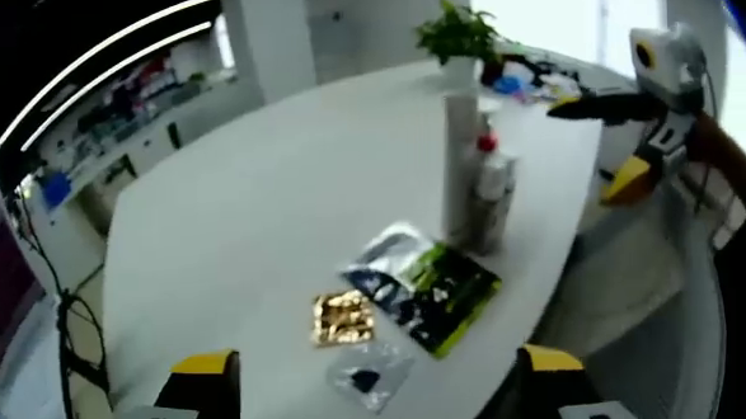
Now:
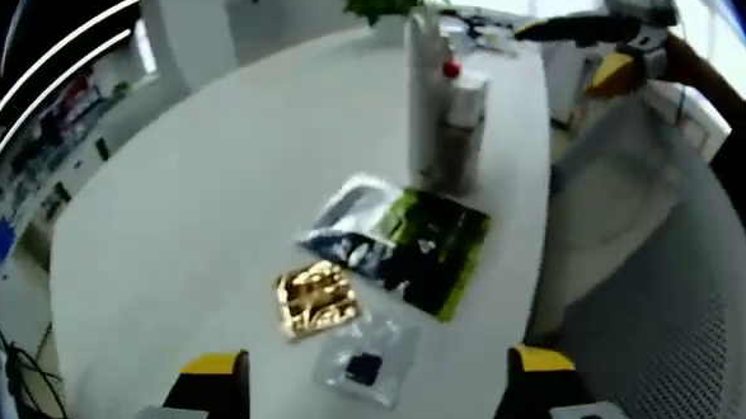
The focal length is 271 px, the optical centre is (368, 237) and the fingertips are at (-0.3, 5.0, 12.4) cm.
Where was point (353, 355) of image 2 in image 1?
[359, 369]
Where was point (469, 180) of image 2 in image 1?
[493, 242]
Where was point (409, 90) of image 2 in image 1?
[445, 160]
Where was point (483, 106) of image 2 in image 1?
[510, 180]
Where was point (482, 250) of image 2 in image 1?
[486, 308]
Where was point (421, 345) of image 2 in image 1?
[413, 372]
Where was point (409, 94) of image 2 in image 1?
[445, 163]
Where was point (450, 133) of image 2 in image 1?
[477, 204]
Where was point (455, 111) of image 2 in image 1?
[482, 185]
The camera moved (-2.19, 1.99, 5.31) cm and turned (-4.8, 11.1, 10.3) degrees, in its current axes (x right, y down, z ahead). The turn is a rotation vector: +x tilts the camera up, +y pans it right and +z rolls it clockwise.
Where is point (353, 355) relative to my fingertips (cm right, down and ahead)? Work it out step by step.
In image 1: (359, 369)
Lens distortion: too large to triangulate
Estimated depth ≈ 18.1 cm
Right of the camera ≈ -1.1 cm
Down from the camera ≈ 8.5 cm
From the fingertips = (right, down, depth) - fingertips = (-1.1, 8.5, 18.1) - (-0.3, 5.0, 12.4) = (-0.8, 3.5, 5.7) cm
Between the fingers? no
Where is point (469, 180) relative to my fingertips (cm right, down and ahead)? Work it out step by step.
In image 1: (493, 242)
Lens distortion: too large to triangulate
Estimated depth ≈ 27.0 cm
Right of the camera ≈ 10.8 cm
Down from the camera ≈ -6.0 cm
From the fingertips = (right, down, depth) - fingertips = (10.8, -6.0, 27.0) - (-0.3, 5.0, 12.4) = (11.1, -11.0, 14.6) cm
Between the fingers? no
